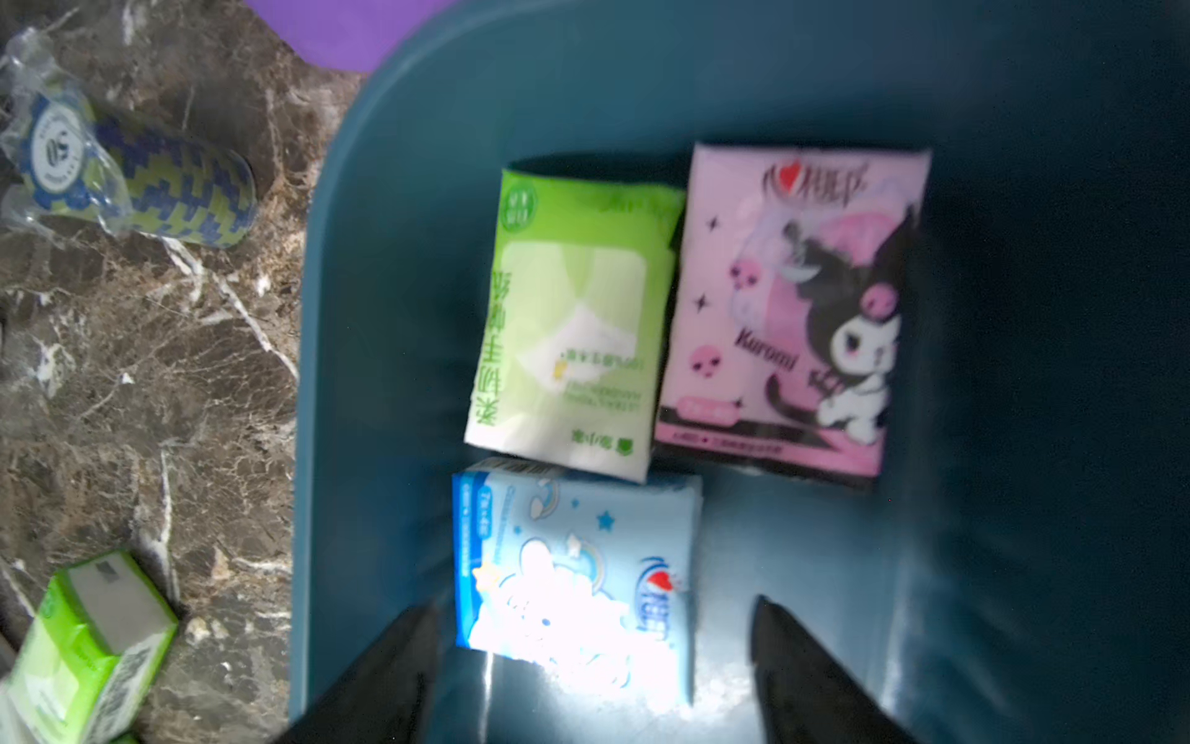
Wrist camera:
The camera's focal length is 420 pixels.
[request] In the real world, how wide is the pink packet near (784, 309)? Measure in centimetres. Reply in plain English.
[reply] The width of the pink packet near (784, 309) is 4.8 cm.
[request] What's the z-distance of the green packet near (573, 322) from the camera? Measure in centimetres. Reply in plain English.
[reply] The depth at the green packet near (573, 322) is 10.7 cm.
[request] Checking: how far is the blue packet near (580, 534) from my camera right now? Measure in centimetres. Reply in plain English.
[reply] The distance between the camera and the blue packet near (580, 534) comes out to 11.5 cm.
